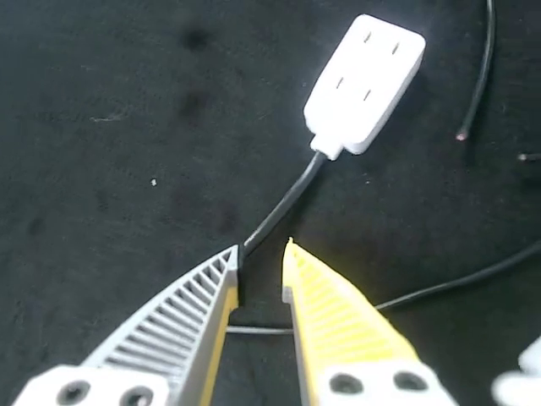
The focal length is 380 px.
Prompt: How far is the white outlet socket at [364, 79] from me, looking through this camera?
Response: 15.2 cm

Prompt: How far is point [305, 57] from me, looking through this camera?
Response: 18.3 cm

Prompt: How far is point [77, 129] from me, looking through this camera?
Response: 20.1 cm

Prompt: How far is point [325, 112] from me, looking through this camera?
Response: 15.5 cm

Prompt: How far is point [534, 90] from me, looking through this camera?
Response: 15.7 cm

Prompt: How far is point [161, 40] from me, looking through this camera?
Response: 20.3 cm

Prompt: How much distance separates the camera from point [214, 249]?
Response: 17.0 cm

